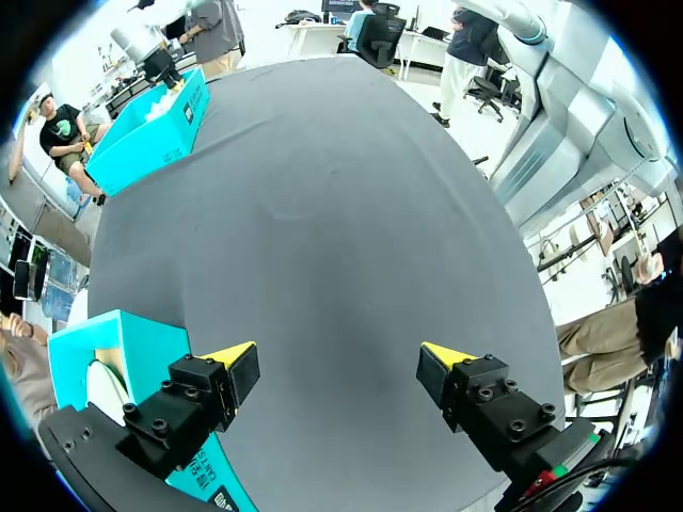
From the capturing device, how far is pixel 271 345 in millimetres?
277

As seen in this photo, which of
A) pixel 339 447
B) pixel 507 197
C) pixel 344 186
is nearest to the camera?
pixel 339 447

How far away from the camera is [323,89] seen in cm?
54.3

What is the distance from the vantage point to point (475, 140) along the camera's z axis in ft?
5.789

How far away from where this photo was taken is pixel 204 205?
353 mm

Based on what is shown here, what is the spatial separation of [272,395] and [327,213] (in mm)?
284

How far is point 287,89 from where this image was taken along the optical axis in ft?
1.768

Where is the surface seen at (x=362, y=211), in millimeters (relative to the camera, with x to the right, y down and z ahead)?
(37, -82, 365)

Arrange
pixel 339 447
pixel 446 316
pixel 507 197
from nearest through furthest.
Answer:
pixel 339 447 < pixel 446 316 < pixel 507 197

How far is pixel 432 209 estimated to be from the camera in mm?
379

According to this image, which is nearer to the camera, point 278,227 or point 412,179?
point 278,227

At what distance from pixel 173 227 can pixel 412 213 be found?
0.437 meters

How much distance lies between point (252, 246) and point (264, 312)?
0.103 meters

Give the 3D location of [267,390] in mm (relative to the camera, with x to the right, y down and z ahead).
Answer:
(-96, 171, 252)

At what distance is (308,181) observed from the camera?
15.11 inches

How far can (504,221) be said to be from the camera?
0.388 m

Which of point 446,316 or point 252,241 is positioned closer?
point 446,316

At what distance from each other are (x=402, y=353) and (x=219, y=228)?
0.345m

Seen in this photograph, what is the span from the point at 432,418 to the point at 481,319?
0.174 m

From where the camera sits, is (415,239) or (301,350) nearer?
(301,350)

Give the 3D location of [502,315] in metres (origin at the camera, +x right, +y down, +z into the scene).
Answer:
(0.282, 0.094, 0.310)

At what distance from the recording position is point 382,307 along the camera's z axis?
1.005ft

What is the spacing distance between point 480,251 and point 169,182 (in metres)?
0.654
